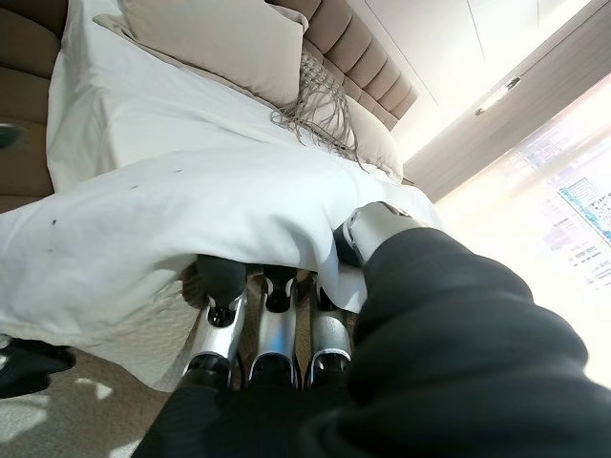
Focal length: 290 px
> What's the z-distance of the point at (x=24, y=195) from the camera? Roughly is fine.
About 0.5 metres
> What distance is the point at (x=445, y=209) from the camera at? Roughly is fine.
About 2.6 metres
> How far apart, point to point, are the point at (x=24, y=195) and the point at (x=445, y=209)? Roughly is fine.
About 2.8 metres
